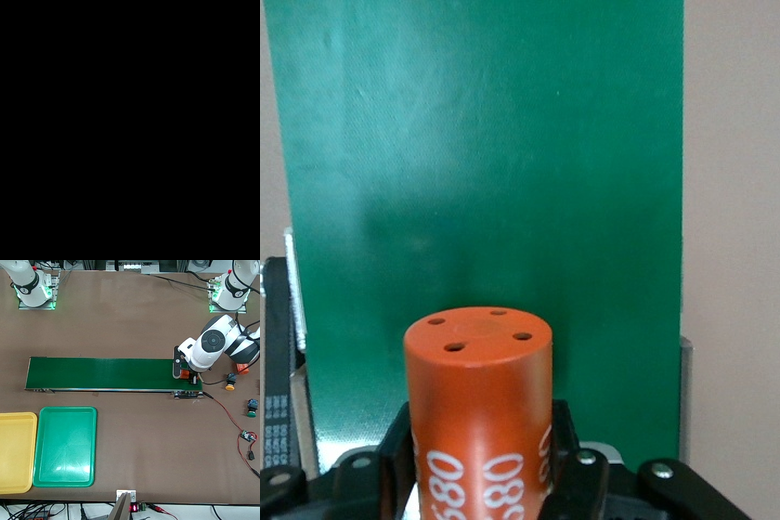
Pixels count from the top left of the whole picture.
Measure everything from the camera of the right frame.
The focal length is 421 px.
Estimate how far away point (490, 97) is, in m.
0.151
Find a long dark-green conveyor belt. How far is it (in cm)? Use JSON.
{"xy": [477, 163], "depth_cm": 15.4}
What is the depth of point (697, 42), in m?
0.229
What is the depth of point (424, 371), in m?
0.116
